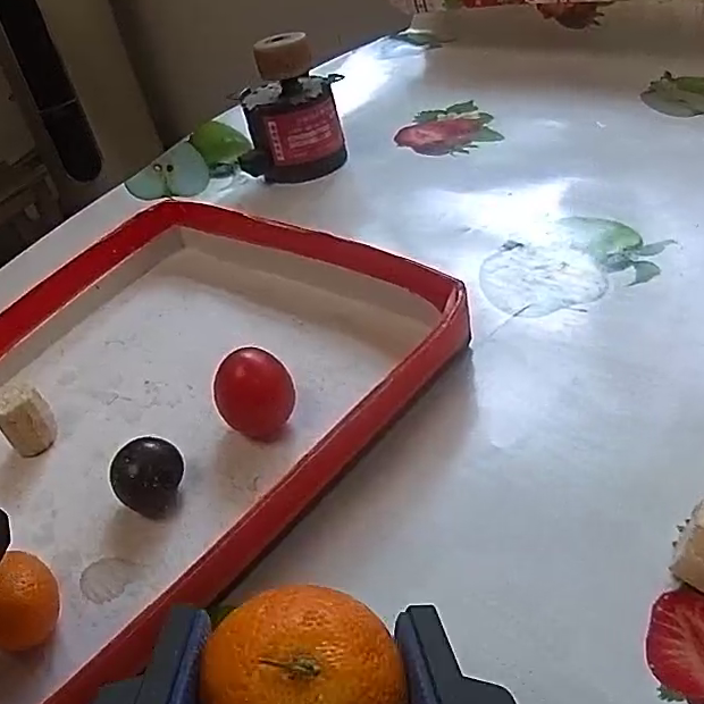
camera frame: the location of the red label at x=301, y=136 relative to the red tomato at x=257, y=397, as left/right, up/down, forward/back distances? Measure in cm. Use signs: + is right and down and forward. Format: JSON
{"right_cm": 1.7, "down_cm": -17.1, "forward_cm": 14.6}
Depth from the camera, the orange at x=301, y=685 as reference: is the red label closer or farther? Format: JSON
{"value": "farther"}
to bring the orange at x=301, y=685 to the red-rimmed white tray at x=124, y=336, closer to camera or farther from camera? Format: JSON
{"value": "farther"}
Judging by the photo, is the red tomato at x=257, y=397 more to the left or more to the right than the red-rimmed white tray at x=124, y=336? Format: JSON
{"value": "right"}
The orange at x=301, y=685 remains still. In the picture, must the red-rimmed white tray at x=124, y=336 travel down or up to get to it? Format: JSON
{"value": "down"}
